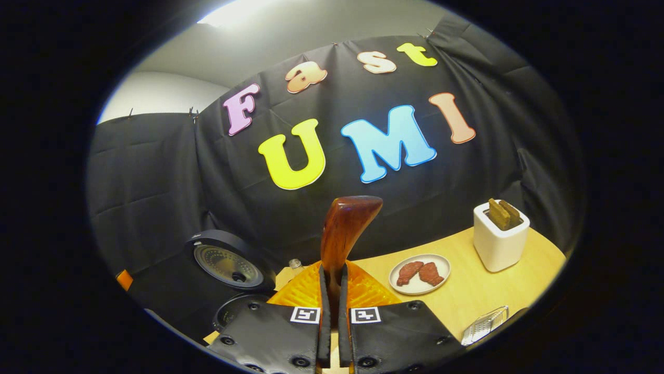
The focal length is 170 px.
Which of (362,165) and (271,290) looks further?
(362,165)

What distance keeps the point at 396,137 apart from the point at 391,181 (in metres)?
0.23

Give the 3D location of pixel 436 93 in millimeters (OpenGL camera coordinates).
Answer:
(570, 589, -660)

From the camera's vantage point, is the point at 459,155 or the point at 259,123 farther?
the point at 259,123

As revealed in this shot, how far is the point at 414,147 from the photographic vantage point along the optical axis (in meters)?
0.71

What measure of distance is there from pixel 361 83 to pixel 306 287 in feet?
3.15

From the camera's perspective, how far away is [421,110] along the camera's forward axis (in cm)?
68.7

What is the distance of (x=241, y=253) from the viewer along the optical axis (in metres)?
0.30

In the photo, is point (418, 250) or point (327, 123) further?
point (327, 123)

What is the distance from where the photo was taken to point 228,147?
2.908 ft

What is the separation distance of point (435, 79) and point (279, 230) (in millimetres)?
1333

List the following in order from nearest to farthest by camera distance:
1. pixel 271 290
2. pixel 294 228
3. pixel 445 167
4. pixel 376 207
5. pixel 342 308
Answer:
1. pixel 342 308
2. pixel 376 207
3. pixel 271 290
4. pixel 445 167
5. pixel 294 228

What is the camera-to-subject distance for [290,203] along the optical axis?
81.7 cm

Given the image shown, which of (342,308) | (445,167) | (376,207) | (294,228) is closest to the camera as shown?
(342,308)

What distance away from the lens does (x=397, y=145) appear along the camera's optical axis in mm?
723

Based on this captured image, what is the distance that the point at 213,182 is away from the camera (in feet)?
2.97

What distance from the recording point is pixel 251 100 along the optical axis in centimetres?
86.6

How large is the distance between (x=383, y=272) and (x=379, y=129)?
70.0 cm

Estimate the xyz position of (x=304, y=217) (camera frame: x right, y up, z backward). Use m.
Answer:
(-0.133, -0.168, -0.811)

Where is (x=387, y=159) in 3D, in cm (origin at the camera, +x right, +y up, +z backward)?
(25.2, 14.4, -73.6)

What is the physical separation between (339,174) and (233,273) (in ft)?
2.04

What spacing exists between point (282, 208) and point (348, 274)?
765mm

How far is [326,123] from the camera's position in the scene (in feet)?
2.54
